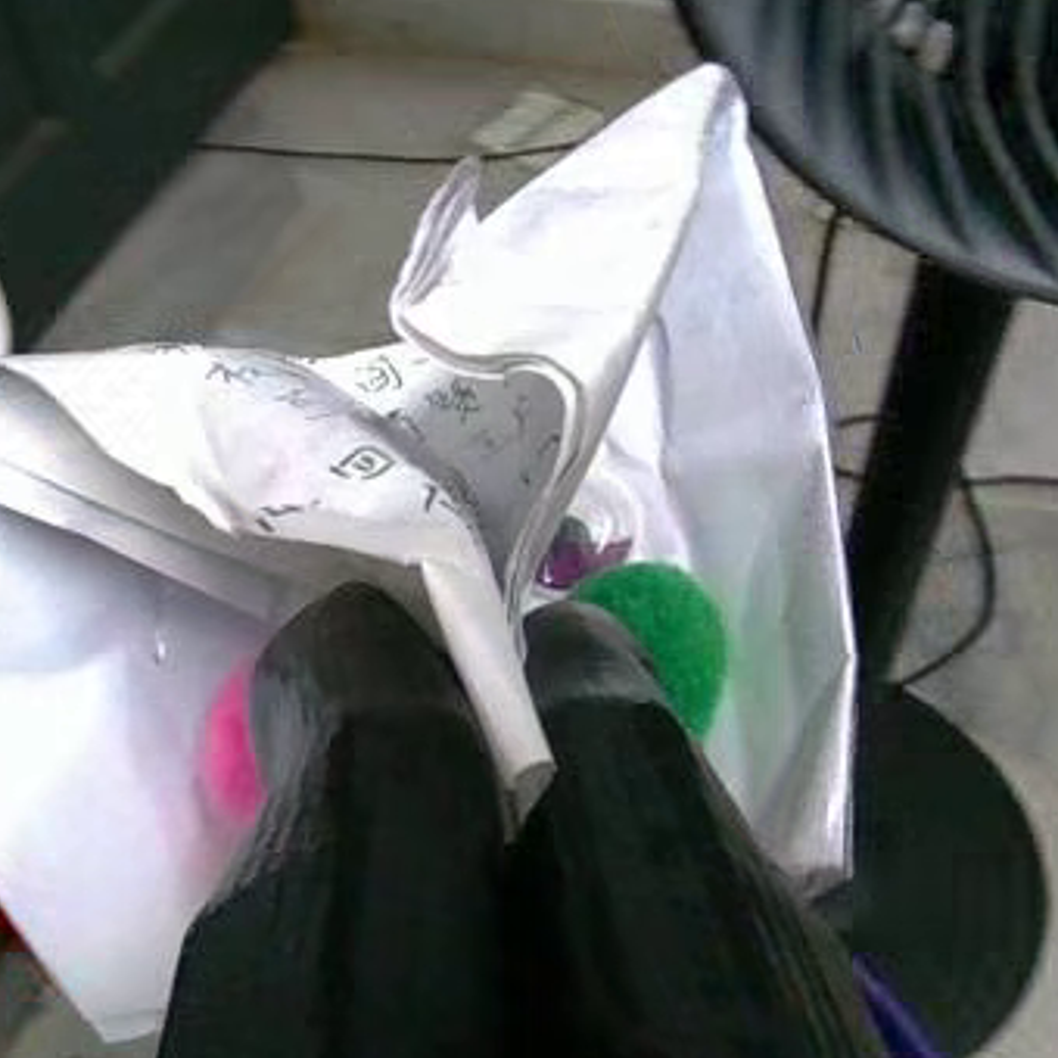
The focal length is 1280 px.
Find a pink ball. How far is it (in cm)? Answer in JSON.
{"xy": [234, 788], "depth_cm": 11.8}
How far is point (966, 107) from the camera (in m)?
0.280
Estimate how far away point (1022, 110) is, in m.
0.275
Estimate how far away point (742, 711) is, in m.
0.130
